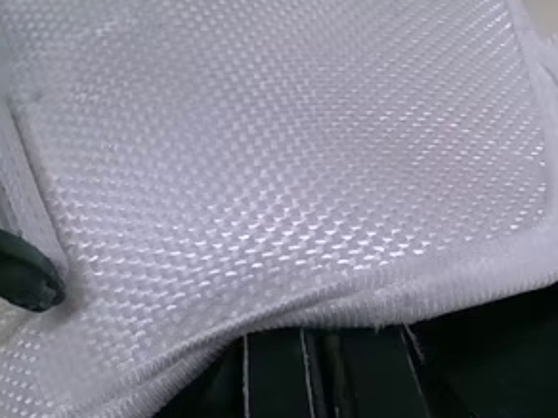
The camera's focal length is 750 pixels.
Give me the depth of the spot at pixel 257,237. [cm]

approx. 8.4 cm

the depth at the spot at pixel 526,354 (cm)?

approx. 10.0 cm

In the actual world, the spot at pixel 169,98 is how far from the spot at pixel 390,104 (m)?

approx. 0.029 m

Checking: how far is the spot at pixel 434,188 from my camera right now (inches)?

approx. 3.6 in

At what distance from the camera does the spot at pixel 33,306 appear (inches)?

approx. 3.1 in

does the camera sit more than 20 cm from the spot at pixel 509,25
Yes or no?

no

